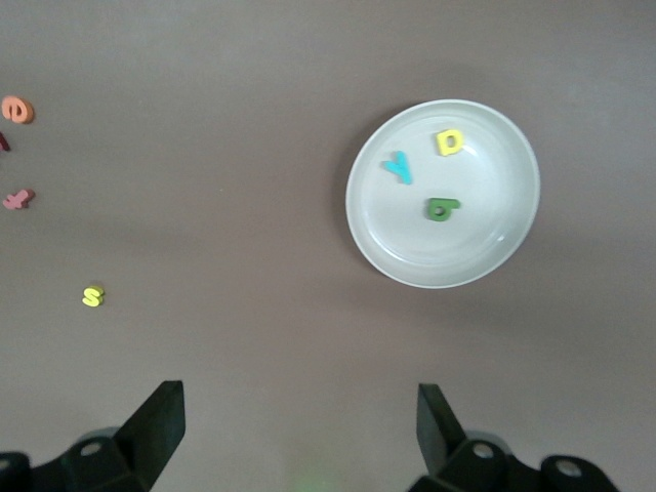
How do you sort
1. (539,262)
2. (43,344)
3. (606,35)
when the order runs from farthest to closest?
(43,344) > (539,262) > (606,35)

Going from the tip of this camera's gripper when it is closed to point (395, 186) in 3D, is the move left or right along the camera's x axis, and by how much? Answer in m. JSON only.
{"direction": "right", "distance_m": 0.080}

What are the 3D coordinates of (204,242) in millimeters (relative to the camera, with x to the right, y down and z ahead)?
(-146, -6, 458)

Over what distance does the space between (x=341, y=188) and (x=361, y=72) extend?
11.8 cm

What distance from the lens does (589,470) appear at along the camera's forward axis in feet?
0.305

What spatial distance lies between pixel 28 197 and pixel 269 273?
281 mm

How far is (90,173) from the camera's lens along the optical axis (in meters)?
0.434

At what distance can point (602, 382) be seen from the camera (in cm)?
50.5

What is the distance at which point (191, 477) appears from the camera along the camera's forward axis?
581 mm

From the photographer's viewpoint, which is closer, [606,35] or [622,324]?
[606,35]

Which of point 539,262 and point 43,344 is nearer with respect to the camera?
point 539,262

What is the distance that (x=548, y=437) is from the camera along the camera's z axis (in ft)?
1.760

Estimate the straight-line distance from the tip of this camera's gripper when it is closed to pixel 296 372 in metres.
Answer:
0.367

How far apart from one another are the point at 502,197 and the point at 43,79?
493 mm

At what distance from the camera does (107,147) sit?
42.4cm

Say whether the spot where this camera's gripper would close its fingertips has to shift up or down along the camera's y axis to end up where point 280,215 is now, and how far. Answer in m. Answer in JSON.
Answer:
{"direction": "up", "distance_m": 0.095}

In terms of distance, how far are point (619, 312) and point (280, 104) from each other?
46.2 centimetres

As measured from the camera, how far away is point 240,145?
1.378 ft

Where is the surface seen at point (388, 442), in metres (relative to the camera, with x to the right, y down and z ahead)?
(0.081, 0.271, 0.548)

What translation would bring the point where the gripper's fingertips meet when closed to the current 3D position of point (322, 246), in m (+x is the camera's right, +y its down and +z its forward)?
(0.001, -0.061, 0.292)

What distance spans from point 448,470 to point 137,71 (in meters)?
0.442

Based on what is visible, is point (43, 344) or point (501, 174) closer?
point (501, 174)

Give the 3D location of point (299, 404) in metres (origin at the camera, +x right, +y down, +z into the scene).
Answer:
(-0.041, 0.211, 0.531)

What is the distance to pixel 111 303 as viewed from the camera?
1.603 ft

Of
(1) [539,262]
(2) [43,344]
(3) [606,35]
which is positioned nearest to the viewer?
(3) [606,35]

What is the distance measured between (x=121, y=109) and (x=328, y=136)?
0.218 meters

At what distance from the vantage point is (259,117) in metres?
0.410
